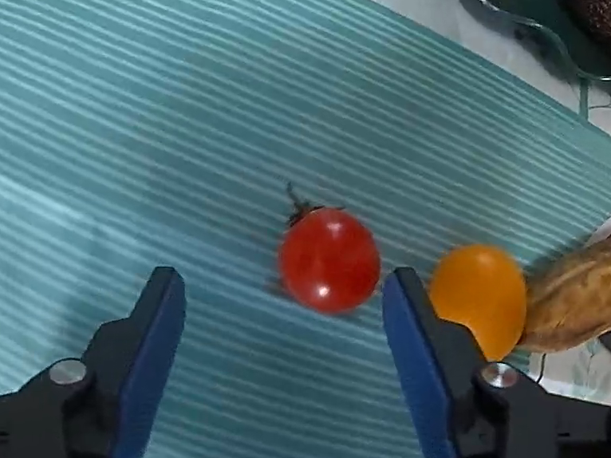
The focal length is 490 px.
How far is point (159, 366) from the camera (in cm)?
9.0
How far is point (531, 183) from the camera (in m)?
0.169
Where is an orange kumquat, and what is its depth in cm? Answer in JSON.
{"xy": [480, 298], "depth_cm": 12.4}
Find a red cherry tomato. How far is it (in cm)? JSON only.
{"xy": [329, 260], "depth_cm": 12.2}
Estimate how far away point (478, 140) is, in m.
0.168
